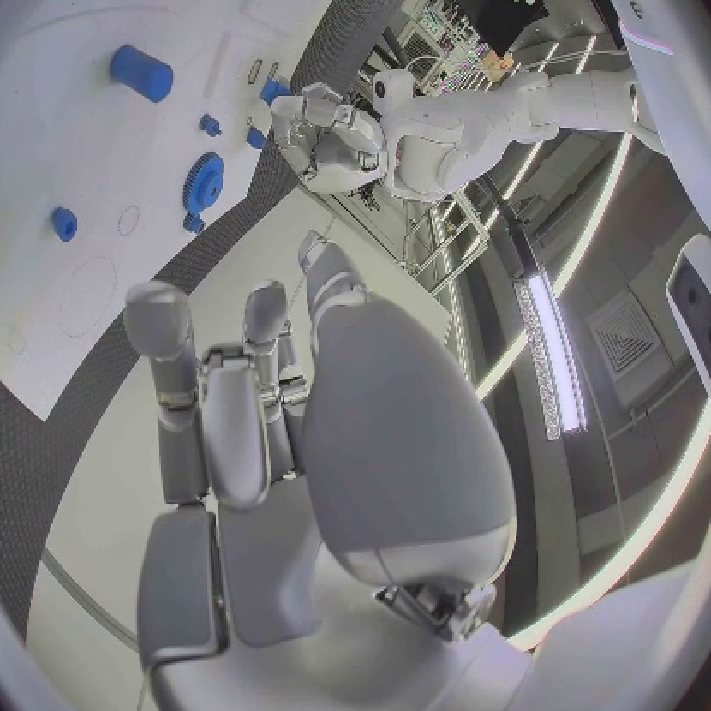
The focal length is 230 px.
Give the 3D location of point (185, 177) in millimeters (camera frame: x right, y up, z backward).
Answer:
(-175, 148, -171)

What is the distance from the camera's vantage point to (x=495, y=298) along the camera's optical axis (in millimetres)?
2455

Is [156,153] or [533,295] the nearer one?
[156,153]

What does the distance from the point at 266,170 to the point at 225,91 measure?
272 millimetres

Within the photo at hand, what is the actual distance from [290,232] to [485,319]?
7.789ft

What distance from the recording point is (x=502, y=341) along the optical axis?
2324 mm

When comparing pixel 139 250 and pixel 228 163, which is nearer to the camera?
pixel 139 250

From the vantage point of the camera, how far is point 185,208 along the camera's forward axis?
7.68 inches

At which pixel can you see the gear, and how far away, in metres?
[201,180], 0.186 metres

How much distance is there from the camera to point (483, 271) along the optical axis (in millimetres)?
2631

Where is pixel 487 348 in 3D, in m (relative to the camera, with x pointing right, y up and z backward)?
(1.520, 0.044, -2.445)

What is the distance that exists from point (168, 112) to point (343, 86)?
0.53 m

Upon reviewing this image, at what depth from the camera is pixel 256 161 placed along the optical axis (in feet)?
1.01

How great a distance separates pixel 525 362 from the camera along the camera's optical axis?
6.963 feet

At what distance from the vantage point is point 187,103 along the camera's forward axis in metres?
0.11

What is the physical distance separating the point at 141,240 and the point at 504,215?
0.88 metres

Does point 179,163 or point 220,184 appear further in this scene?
point 220,184

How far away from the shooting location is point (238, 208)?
373mm
